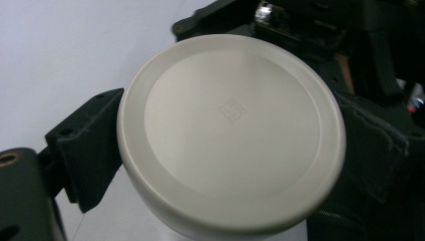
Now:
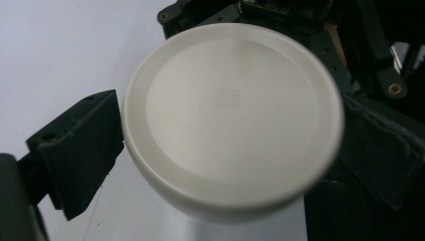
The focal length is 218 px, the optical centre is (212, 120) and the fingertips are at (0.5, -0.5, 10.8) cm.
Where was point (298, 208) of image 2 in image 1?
[300, 237]
